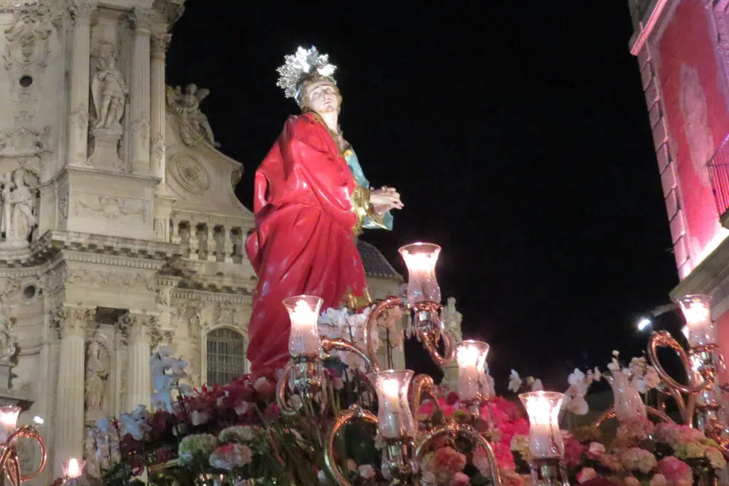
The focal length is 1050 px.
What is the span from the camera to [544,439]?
5.04m

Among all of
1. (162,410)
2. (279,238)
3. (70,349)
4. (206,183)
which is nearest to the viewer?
(162,410)

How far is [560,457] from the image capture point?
16.4ft

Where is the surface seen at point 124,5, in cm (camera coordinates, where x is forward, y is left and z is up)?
(2022, 459, 456)

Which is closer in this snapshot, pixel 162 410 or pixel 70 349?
pixel 162 410

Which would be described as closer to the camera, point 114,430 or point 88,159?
point 114,430

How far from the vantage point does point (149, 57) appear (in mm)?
20281

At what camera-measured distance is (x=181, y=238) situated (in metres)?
20.2

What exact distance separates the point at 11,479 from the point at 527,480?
427 centimetres

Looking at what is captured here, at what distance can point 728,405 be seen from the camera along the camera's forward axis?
7359mm

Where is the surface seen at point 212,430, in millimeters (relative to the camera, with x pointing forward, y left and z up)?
(5855, 844, -1043)

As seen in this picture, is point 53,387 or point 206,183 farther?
point 206,183

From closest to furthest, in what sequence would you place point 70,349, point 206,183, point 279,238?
point 279,238
point 70,349
point 206,183

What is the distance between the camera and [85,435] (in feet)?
56.4

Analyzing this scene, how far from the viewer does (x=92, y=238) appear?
1780 cm

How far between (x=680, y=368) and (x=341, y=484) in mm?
15137

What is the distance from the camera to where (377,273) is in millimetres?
21625

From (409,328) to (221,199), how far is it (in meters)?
15.5

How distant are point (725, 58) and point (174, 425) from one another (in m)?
7.44

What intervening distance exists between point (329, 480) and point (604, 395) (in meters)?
14.4

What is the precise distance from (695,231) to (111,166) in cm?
1090

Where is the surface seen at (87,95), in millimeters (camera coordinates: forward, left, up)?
(19203, 5048, 2683)

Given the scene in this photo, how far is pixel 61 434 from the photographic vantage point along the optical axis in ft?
55.8
